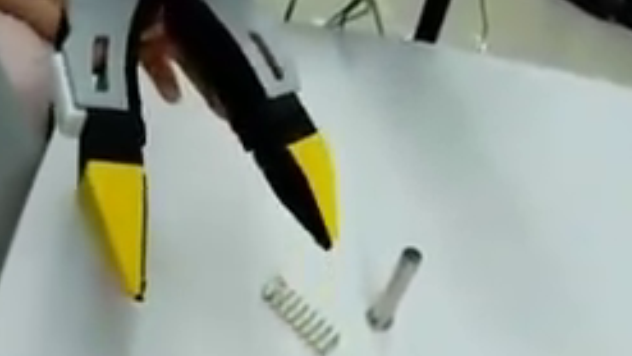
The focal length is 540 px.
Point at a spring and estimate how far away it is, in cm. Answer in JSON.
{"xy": [290, 306], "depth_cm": 29.6}
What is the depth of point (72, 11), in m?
0.199
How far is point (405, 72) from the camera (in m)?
0.569
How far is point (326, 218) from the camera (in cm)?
20.9
